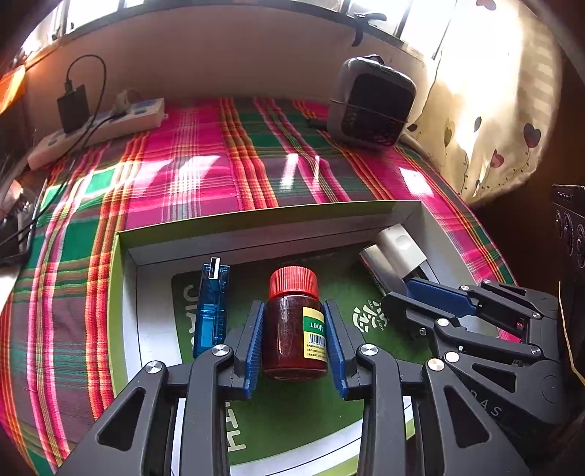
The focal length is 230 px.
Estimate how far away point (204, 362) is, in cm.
7.0
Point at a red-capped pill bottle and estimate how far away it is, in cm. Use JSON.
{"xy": [293, 333], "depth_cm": 9.5}
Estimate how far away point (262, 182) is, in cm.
20.3
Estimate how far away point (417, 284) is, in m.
0.145
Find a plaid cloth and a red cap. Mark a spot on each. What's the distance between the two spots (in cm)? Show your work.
Plaid cloth: pixel (226, 154), depth ~ 22.1 cm
Red cap: pixel (289, 278), depth ~ 11.6 cm
Gap in the image plane ~ 13.6 cm
Depth gap = 22.1 - 11.6 = 10.5 cm
Distance = sqrt(gap in the image plane**2 + depth gap**2) = sqrt(13.6**2 + 10.5**2) = 17.2 cm
